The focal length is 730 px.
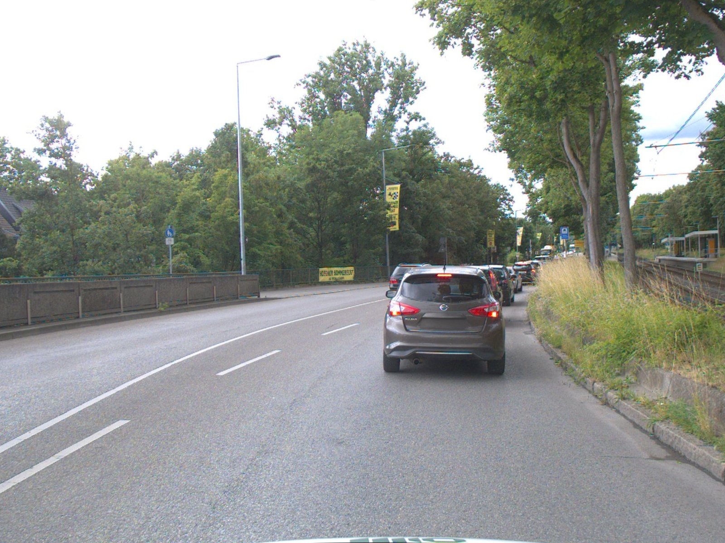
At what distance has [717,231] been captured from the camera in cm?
7581

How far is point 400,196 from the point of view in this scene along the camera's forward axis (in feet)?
218

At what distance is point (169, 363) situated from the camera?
11301 millimetres

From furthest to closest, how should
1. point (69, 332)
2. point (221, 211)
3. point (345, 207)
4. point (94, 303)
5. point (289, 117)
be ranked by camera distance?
point (289, 117), point (345, 207), point (221, 211), point (94, 303), point (69, 332)

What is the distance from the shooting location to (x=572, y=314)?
45.2ft

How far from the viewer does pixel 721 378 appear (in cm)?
724

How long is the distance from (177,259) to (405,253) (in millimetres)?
30153

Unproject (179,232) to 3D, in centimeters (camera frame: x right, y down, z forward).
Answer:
(-1020, -205, 4077)

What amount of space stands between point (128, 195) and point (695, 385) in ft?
116

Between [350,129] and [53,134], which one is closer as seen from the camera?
[53,134]

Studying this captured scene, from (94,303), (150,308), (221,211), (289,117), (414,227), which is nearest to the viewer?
(94,303)

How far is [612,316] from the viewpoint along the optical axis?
34.6 ft

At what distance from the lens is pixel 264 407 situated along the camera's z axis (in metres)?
8.00

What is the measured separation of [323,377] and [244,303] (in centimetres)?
1823

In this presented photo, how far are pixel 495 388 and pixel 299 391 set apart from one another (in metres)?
2.50

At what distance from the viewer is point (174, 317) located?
839 inches

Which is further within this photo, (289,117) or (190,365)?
(289,117)

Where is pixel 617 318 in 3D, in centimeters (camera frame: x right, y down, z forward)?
(343, 61, 981)

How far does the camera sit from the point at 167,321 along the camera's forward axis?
1980 centimetres

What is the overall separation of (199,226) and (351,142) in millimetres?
19985

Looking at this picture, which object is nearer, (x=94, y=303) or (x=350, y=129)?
(x=94, y=303)

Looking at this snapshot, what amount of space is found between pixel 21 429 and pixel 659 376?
667 cm

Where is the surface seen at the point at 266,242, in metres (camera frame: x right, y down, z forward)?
(-6.10, -1.74, 46.29)
